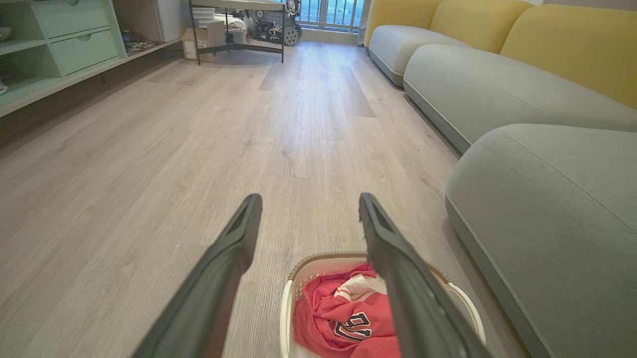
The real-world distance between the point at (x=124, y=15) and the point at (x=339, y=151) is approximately 72.4 inches.
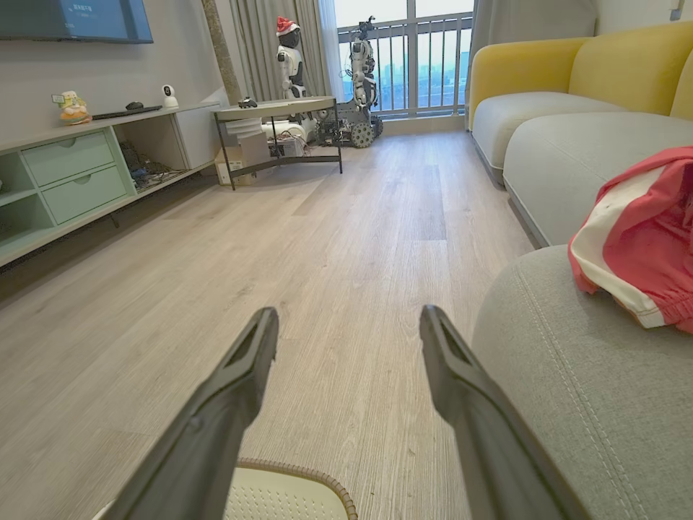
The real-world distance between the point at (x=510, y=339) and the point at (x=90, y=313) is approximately 49.7 inches.
